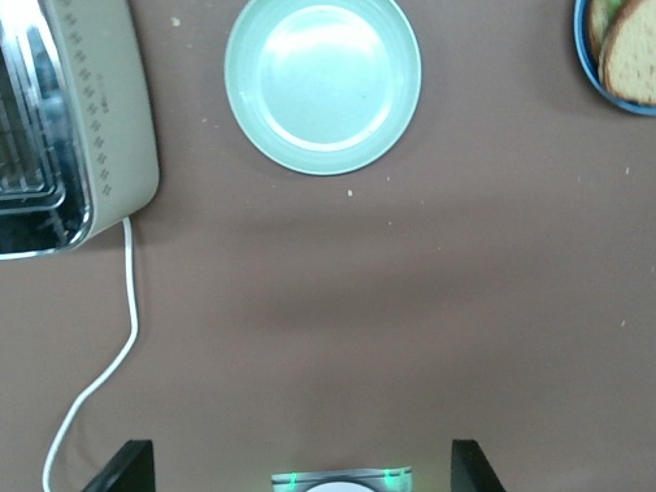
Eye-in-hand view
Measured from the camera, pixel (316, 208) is 58.1 centimeters away.
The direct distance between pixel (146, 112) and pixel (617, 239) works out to 55.0 centimeters.
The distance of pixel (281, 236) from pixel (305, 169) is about 9.0 centimeters.
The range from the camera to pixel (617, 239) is 58.7 centimeters.
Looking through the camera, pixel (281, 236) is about 59.2 centimeters away.
